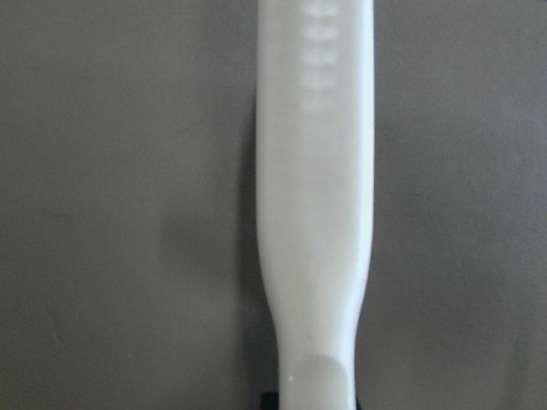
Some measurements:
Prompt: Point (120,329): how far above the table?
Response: Its height is 0.0 in.

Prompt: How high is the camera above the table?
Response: It's 9.1 in up.

